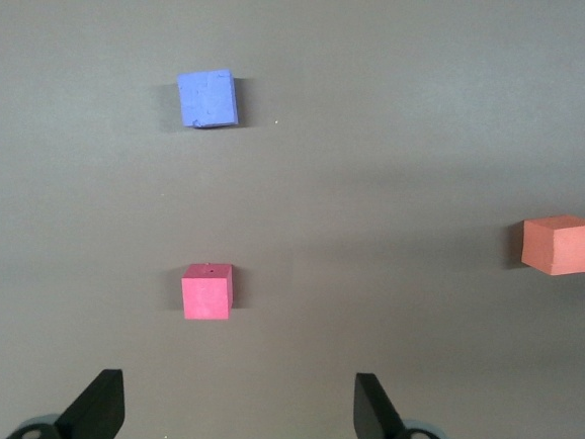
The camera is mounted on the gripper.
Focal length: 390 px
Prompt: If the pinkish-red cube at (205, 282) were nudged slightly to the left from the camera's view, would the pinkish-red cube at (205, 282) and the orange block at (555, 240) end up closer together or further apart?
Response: Further apart

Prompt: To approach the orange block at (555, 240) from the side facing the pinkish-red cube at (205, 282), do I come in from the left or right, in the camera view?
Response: Left

